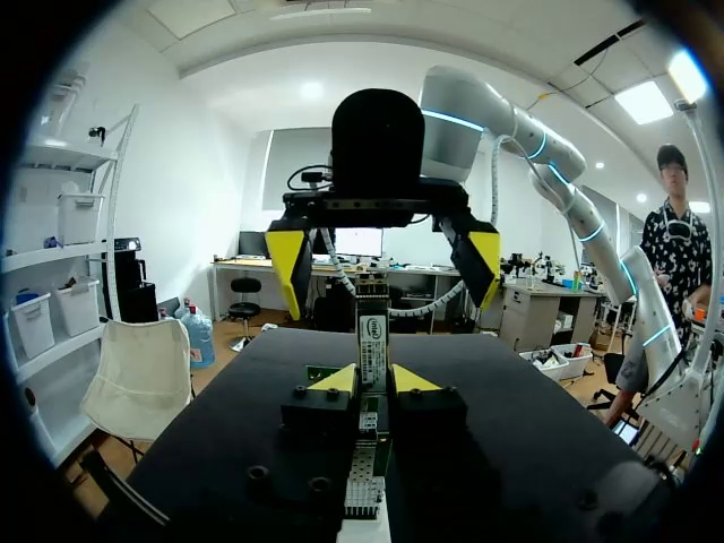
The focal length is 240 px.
Measured from the camera, is the point at (550,233) farther than the point at (264,93)? Return a boolean.
Answer:
True
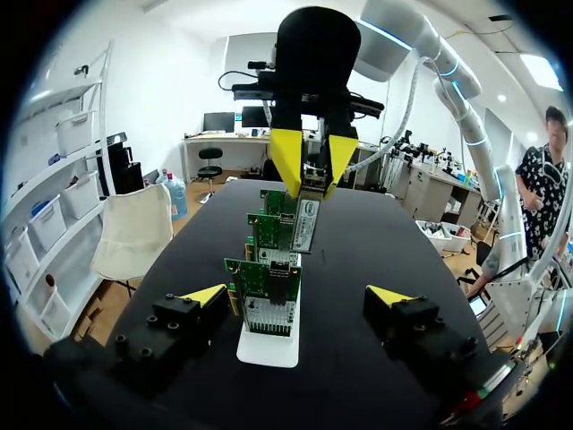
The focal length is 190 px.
Measured from the camera, is the point at (363,227) farther than the point at (262,346)? Return a boolean.
Answer:
True
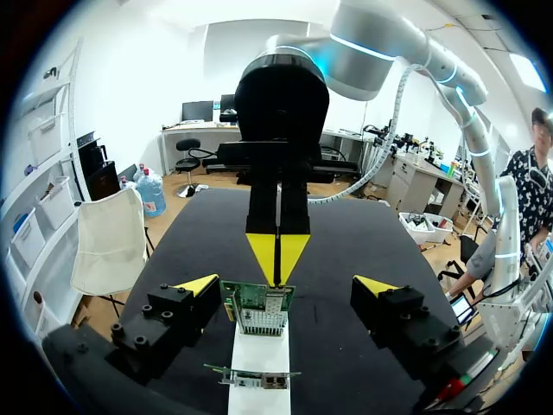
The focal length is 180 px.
Measured from the camera, is the point at (181,219) farther than the point at (166,81)? Return a boolean.
Answer:
False
